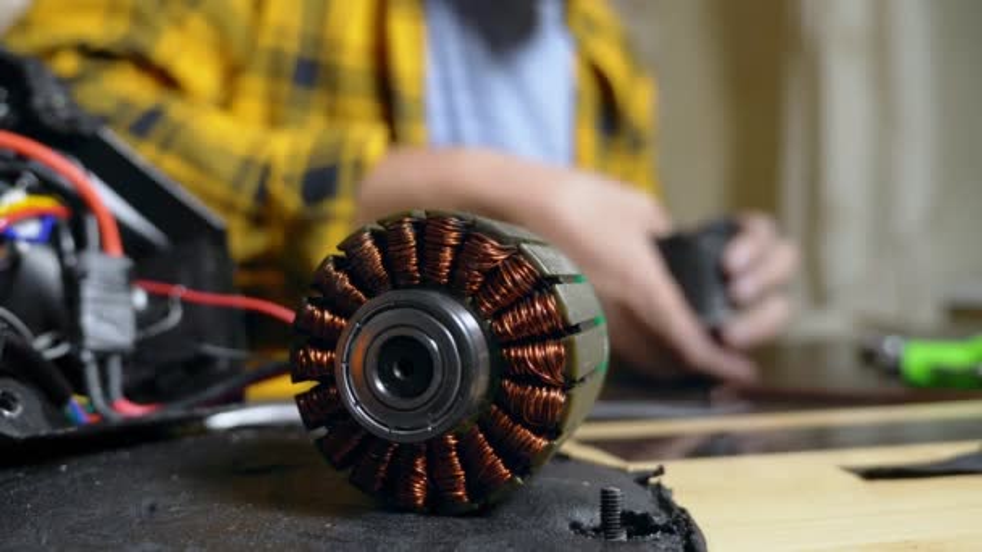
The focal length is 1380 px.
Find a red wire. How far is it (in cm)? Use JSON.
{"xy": [218, 299], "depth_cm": 39.8}
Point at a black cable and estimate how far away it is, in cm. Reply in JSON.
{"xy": [231, 384], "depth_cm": 37.1}
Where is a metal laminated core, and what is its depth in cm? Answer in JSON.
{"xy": [446, 357], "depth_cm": 29.3}
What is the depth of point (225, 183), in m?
0.492
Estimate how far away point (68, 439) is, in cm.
32.8
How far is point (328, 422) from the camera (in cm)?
30.6
